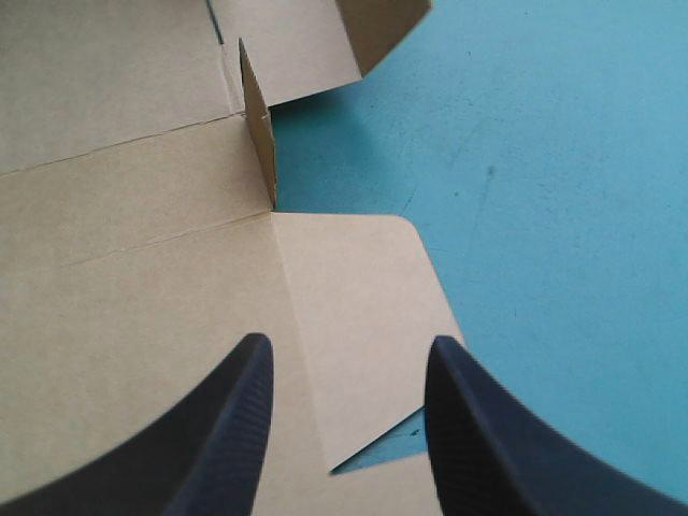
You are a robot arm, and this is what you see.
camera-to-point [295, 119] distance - 45.7 centimeters
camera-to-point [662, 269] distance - 37.5 centimeters
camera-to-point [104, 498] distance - 6.1 centimeters
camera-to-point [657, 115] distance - 45.9 centimeters
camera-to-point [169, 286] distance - 36.6 centimeters
